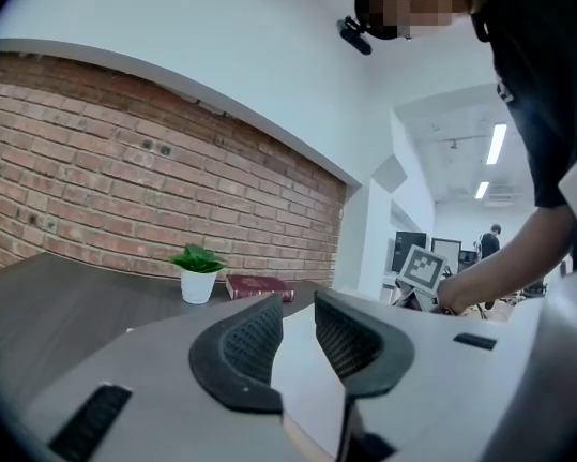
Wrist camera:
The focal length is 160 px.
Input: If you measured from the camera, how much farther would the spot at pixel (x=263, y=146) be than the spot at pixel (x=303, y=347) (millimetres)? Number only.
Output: 410
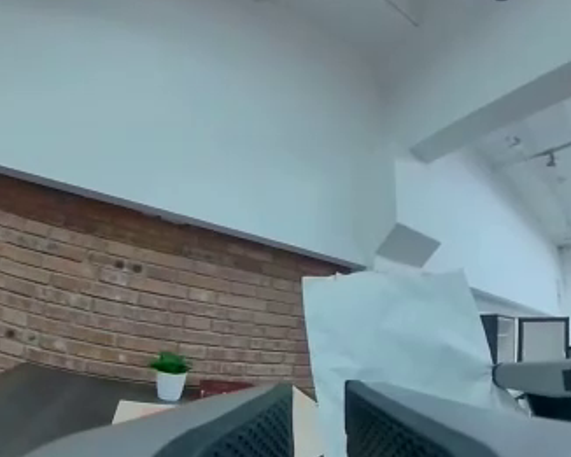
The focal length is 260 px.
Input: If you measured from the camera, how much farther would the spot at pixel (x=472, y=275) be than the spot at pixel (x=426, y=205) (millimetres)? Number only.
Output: 427
